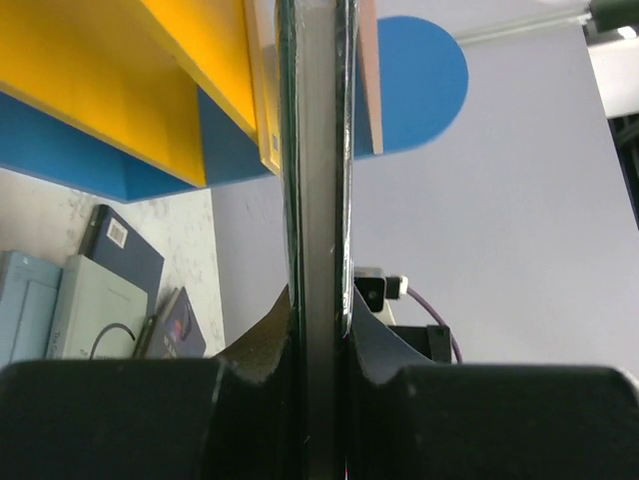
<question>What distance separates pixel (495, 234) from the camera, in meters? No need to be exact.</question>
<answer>0.87 meters</answer>
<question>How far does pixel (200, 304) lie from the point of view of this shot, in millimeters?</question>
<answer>806 millimeters</answer>
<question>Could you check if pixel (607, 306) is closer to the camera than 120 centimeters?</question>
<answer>yes</answer>
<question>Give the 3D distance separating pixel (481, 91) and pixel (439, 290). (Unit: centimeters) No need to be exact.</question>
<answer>47 centimeters</answer>
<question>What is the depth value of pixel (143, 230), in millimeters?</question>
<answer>649 millimeters</answer>
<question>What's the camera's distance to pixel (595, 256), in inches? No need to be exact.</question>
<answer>33 inches</answer>
